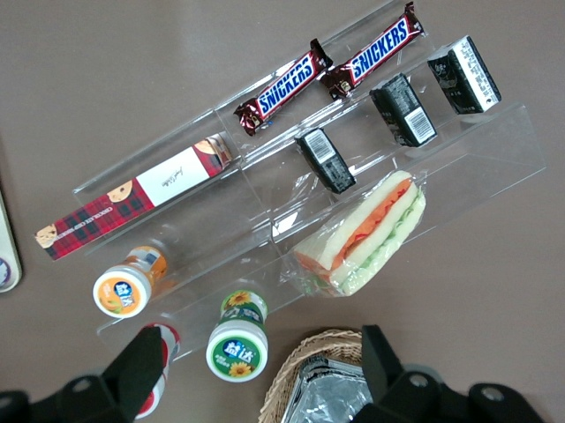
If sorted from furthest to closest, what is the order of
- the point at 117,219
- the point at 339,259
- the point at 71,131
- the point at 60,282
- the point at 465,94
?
1. the point at 60,282
2. the point at 71,131
3. the point at 117,219
4. the point at 465,94
5. the point at 339,259

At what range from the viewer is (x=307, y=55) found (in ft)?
1.361

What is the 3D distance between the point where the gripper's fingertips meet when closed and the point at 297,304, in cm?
40.8

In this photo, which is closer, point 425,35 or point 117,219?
point 117,219

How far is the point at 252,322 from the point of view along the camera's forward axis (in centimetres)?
31.9

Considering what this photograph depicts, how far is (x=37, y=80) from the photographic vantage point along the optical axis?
0.460 meters

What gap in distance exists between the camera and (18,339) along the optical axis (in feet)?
1.814

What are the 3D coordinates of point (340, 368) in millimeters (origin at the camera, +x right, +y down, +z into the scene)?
(78, 229, 492)

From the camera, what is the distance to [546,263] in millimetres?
541

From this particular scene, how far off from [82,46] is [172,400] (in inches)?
22.61

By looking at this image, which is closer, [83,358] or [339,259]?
[339,259]

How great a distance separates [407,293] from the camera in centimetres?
54.9

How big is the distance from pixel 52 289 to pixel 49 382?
0.175 meters

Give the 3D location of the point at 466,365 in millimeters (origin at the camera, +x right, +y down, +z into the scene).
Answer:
(312, 266, 584)

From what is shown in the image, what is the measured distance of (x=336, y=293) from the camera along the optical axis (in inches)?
10.78

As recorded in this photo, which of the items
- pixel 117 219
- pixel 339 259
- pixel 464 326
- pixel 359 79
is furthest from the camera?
pixel 464 326

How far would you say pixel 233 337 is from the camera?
300mm

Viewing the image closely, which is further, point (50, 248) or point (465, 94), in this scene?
point (50, 248)

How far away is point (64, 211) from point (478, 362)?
71.9 cm

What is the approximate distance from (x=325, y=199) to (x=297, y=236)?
0.483 ft

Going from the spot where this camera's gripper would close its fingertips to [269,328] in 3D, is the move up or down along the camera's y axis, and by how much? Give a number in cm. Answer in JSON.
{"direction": "down", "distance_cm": 13.9}

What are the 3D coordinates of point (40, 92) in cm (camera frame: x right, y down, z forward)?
(-33.9, -16.6, 46.4)

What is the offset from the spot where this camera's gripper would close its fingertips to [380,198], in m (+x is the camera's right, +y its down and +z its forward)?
(0.096, -0.066, 0.156)

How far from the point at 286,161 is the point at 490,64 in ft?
1.031

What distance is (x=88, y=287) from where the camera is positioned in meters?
0.533

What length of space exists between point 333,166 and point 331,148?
0.019 m

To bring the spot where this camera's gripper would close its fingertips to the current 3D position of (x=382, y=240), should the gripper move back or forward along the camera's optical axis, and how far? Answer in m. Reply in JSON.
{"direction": "forward", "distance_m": 0.140}
